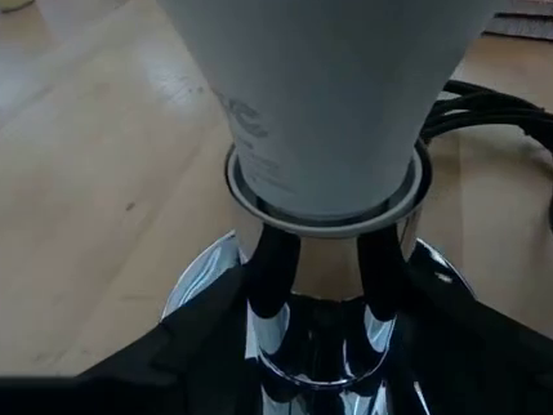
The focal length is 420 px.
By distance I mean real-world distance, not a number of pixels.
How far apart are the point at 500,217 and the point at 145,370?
0.518 ft

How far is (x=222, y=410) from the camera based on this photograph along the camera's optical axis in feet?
0.257

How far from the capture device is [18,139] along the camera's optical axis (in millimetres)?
236

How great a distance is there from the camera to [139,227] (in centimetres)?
17.8

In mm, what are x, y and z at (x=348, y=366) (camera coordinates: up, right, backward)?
(-39, 17, -100)

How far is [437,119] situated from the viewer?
0.652ft

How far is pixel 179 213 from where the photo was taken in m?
0.183

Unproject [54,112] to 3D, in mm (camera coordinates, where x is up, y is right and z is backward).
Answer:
(58, -135, -255)

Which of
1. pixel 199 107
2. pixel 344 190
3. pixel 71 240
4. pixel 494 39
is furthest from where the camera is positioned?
pixel 494 39

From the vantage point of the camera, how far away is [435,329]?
0.274ft

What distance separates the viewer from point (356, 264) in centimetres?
8.4

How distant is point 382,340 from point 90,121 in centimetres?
21.4

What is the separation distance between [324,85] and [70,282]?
0.143 m

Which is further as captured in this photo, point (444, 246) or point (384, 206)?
point (444, 246)

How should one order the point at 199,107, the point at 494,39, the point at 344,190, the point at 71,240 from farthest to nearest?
the point at 494,39 > the point at 199,107 > the point at 71,240 > the point at 344,190

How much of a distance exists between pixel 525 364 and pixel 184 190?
0.522 ft

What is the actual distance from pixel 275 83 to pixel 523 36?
316 mm

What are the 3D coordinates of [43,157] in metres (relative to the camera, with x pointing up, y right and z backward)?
(0.026, -0.123, -0.221)

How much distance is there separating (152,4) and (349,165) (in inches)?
15.46

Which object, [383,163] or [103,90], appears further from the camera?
[103,90]

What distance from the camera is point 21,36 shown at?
0.354 m

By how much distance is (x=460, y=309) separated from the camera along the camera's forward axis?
7.9 centimetres

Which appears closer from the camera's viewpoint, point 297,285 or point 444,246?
point 297,285
